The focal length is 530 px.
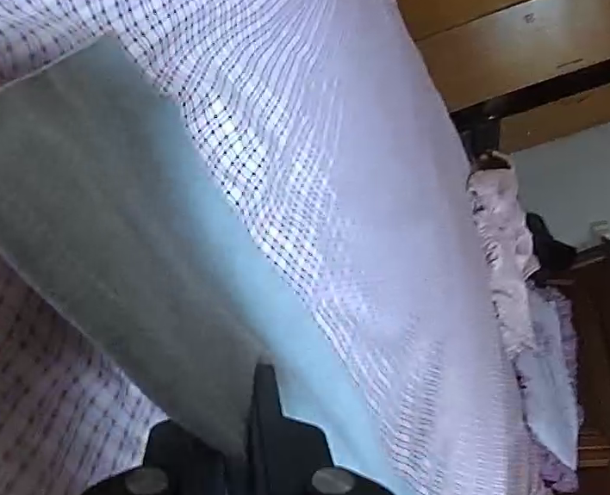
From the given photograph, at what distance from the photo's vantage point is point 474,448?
58.8 cm

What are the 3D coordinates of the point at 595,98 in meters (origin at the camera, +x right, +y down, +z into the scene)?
(1.600, -0.778, 2.497)

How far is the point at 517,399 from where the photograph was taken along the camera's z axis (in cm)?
115.2

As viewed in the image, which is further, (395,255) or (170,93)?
(395,255)

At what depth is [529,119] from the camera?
8.645 feet

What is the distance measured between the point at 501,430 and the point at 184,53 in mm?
825

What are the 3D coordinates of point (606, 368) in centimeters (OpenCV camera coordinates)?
(110.1, 43.1, 166.2)

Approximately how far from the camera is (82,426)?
124 millimetres

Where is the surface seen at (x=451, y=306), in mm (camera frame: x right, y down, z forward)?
(175, 69, 618)

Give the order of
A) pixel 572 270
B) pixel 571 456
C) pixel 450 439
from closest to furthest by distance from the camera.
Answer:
pixel 450 439 → pixel 571 456 → pixel 572 270

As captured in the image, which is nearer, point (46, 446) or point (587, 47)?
point (46, 446)

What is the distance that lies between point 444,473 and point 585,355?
1.60 m

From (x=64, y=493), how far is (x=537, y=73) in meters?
2.85

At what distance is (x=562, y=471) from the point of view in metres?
1.30

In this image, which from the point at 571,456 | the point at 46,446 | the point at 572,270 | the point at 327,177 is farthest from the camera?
the point at 572,270

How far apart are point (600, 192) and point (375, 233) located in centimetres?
244.7

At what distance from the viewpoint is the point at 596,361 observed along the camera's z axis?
170.1 cm

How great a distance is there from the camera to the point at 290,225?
26.4cm

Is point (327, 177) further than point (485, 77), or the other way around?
point (485, 77)

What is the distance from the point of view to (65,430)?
0.389 ft

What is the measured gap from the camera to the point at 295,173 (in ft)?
0.94

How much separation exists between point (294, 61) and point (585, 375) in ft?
5.85

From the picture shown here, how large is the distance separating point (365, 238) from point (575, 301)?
6.245 ft
